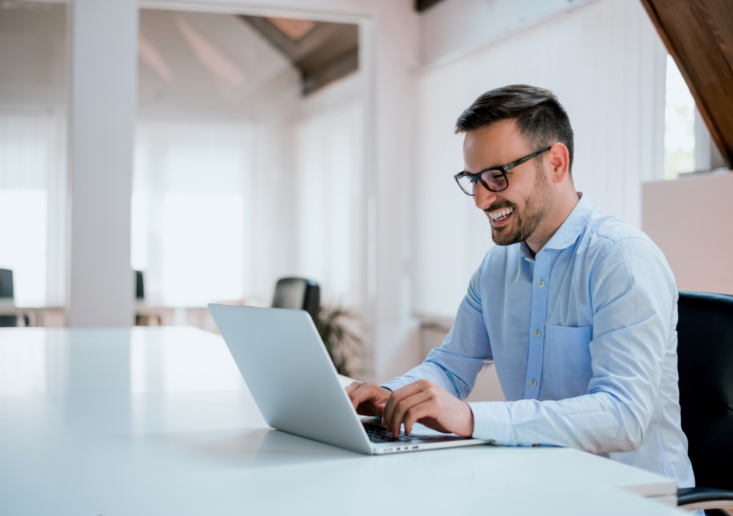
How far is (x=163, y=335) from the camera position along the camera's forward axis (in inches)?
125

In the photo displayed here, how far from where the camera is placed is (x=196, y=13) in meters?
5.41

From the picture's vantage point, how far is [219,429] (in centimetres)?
136

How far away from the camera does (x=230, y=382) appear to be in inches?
75.8

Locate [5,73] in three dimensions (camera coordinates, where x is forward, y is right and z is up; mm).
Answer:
(5001, -2252, 1153)

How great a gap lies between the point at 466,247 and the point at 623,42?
169 centimetres

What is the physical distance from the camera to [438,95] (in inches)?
211

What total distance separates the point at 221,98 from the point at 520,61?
2.10 m

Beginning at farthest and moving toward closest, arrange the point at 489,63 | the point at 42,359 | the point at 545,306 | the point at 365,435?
the point at 489,63 → the point at 42,359 → the point at 545,306 → the point at 365,435

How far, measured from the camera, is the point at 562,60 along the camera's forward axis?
4.08m

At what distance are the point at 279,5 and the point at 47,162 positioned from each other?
6.05 feet

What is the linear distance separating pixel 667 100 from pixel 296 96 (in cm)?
290

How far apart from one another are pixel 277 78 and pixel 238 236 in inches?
45.5

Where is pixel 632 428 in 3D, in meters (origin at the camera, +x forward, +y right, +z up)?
(1.30, 0.43, -0.28)

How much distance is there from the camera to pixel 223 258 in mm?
5391

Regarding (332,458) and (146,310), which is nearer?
(332,458)

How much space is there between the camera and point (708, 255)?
2.75m

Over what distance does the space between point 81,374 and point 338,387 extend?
46.3 inches

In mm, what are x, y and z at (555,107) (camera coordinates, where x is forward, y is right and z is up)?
(1709, 403, 321)

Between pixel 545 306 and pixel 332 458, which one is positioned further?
pixel 545 306

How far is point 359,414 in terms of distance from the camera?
1447mm

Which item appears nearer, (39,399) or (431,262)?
(39,399)

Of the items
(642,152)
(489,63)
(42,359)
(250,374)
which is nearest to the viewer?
(250,374)
